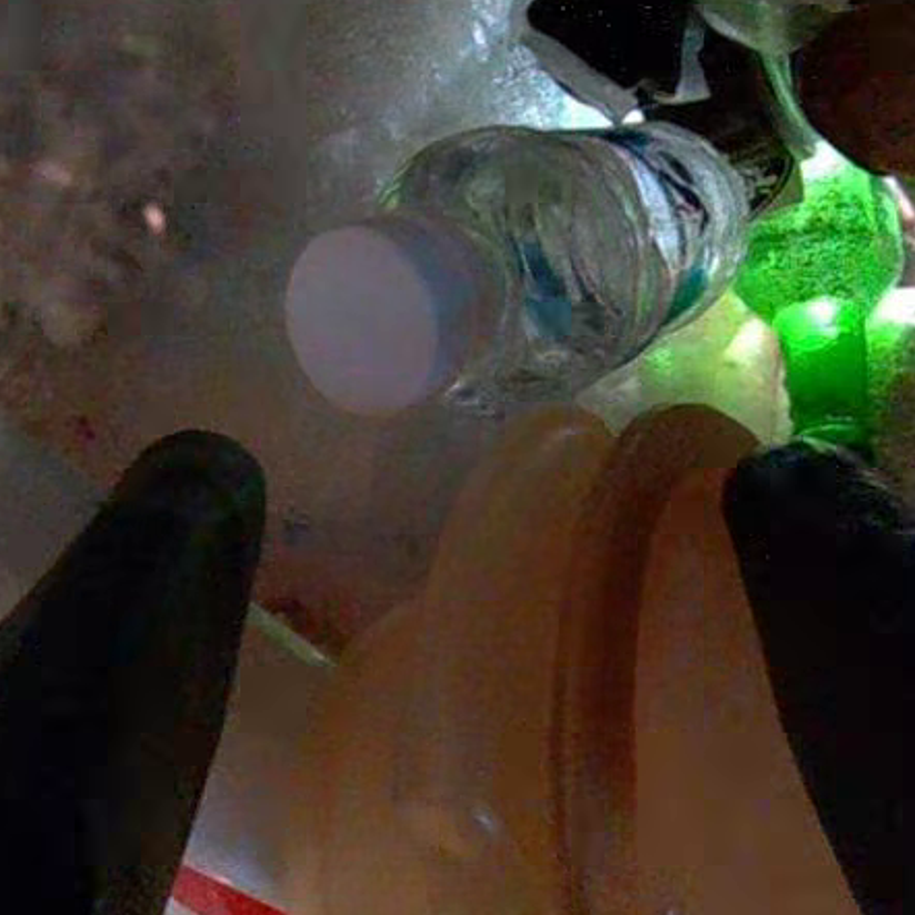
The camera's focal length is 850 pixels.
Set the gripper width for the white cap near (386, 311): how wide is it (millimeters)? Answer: 31 mm
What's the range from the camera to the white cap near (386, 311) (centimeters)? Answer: The camera is 12.9 cm from the white cap near (386, 311).
